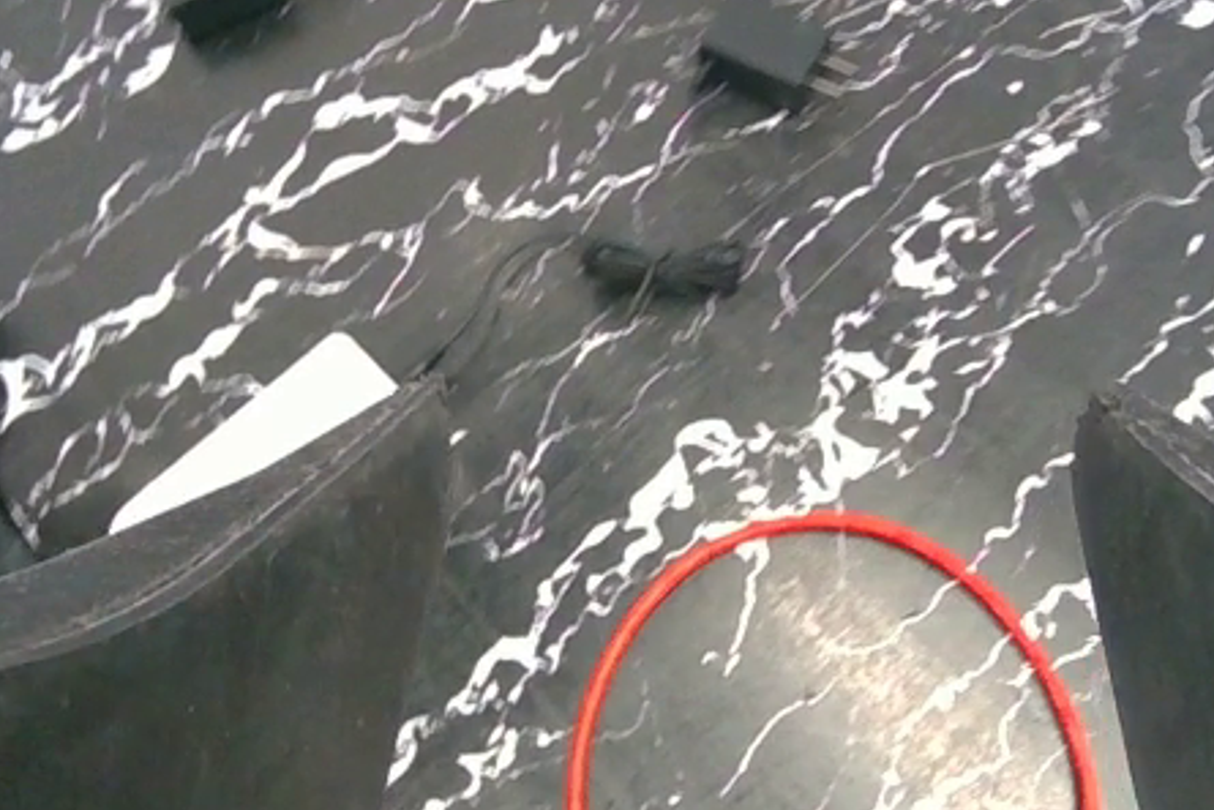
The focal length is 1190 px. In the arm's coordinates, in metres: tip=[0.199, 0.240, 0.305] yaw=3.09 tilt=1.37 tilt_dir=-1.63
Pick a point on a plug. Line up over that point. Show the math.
Plug: at (770, 58)
Where the gripper would land: (736, 709)
Error right in the picture ≈ 0.014 m
Error up in the picture ≈ 0.251 m
Picture right, in the arm's axes = (cos(yaw), sin(yaw)) = (cos(3.09), sin(3.09)) = (-0.999, 0.052)
Picture up, in the arm's axes = (-sin(yaw), cos(yaw)) = (-0.052, -0.999)
Move = error right · picture right + error up · picture up = 0.014 · (-0.999, 0.052) + 0.251 · (-0.052, -0.999) = (-0.027, -0.250) m
New position = tip + move = (0.199, 0.240) + (-0.027, -0.250) = (0.172, -0.010) m
Length of the move = √((-0.027)² + (-0.250)²) = 0.251 m
Lined up before the move (within 0.02 m)? 0.251 ≥ 0.02, so no
